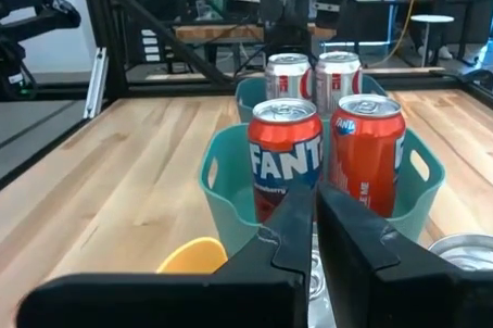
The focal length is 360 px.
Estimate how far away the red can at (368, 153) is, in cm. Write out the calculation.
Physical size ≈ 6.1 cm
Edge pixels: (331, 149), (401, 158)
Apparent size = √((401 - 331)² + (158 - 149)²) = 71 px
Distance from the camera = focal length × physical size / apparent size = 360 × 6.1 / 71 = 30.9 cm
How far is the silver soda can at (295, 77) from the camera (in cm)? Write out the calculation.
Physical size ≈ 6.2 cm
Edge pixels: (266, 77), (312, 77)
Apparent size = 312 - 266 = 46 px
Distance from the camera = focal length × physical size / apparent size = 360 × 6.2 / 46 = 48.5 cm
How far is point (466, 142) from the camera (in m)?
0.520
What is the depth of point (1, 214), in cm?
38.5
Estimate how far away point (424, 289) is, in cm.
4.2
